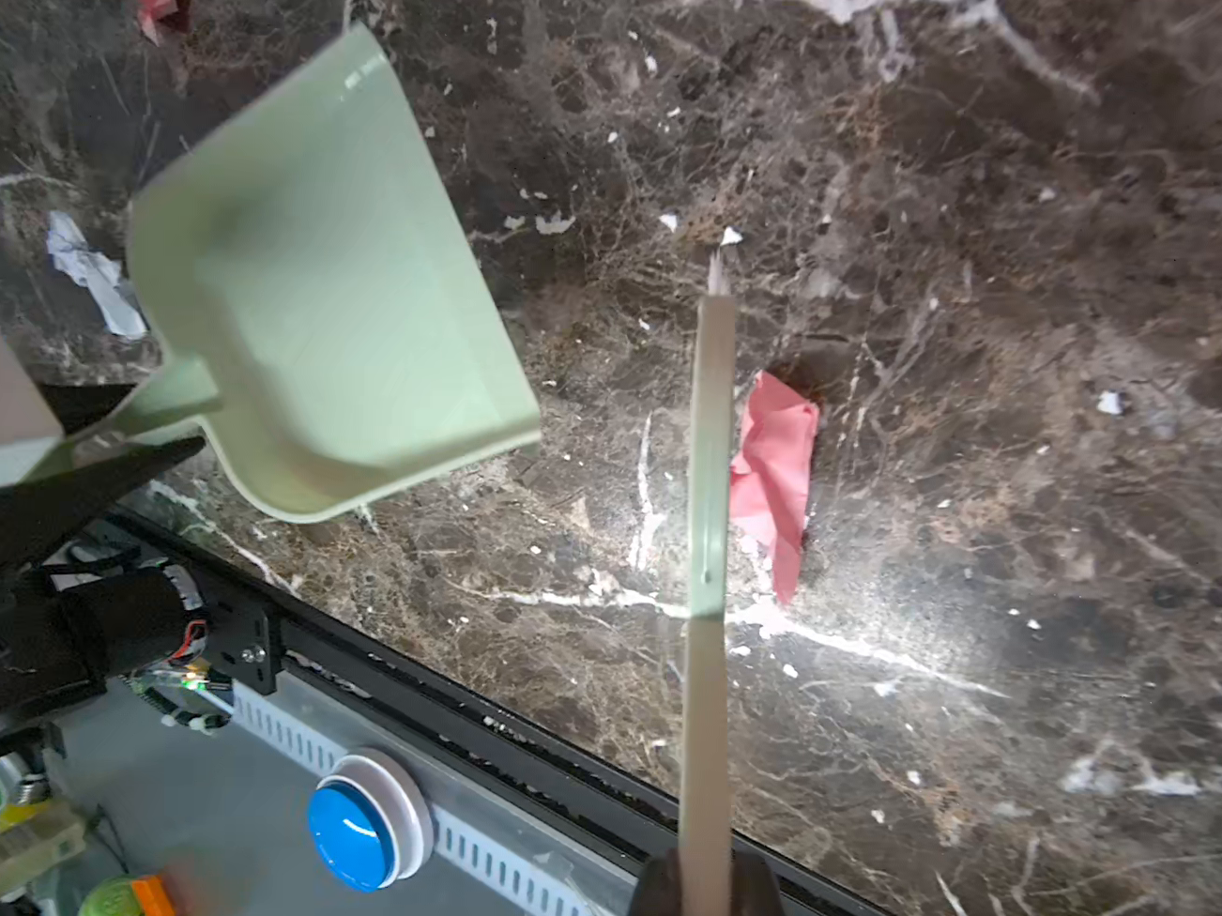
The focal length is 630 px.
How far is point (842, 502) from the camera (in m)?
0.260
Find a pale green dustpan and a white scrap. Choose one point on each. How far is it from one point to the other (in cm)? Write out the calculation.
Pale green dustpan: pixel (344, 374), depth ≈ 24.5 cm
White scrap: pixel (82, 264), depth ≈ 40.3 cm
Offset across the image ≈ 27.5 cm
Depth offset = 40.3 - 24.5 = 15.8 cm
Straight-line distance = sqrt(offset across the image^2 + depth offset^2) = sqrt(27.5^2 + 15.8^2) = 31.7 cm
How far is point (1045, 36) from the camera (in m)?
0.199
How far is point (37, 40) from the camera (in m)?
0.402
